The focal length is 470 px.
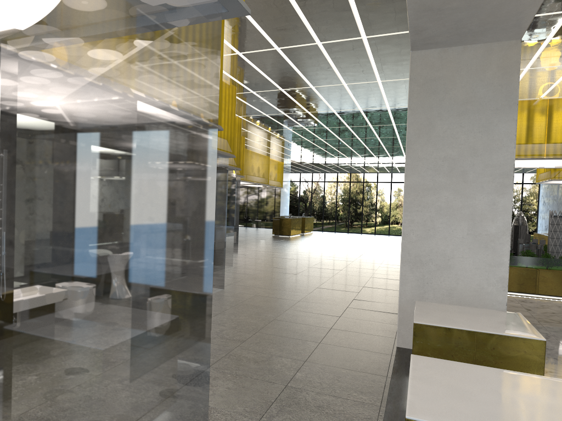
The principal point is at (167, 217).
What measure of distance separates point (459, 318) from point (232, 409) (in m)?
3.11

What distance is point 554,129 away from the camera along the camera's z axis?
13635mm

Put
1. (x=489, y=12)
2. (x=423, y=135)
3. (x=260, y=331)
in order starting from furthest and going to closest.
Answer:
(x=260, y=331) > (x=423, y=135) > (x=489, y=12)

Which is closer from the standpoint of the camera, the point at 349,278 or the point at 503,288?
the point at 503,288

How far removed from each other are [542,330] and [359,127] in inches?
452

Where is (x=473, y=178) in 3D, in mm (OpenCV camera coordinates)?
(5227, -668, 7979)

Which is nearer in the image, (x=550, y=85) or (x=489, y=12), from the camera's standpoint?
(x=489, y=12)

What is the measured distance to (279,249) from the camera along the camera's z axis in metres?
26.5

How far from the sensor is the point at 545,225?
36450 millimetres

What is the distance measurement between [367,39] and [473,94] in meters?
2.36

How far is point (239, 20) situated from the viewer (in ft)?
28.2

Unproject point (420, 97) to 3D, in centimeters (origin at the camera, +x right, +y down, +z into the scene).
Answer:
(452, -214, 834)

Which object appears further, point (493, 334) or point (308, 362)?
point (308, 362)

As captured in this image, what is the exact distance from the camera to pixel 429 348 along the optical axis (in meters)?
5.64

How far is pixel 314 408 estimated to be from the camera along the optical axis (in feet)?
19.2

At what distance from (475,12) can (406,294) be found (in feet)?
15.4

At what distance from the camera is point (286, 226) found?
37903 millimetres

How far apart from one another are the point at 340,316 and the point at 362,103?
777cm

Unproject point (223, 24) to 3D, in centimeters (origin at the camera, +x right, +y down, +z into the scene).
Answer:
(104, -351, 850)

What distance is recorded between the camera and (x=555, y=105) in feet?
44.6

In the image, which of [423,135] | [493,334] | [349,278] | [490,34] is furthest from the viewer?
[349,278]

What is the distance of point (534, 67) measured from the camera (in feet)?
35.4

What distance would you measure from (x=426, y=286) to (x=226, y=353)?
3.81m
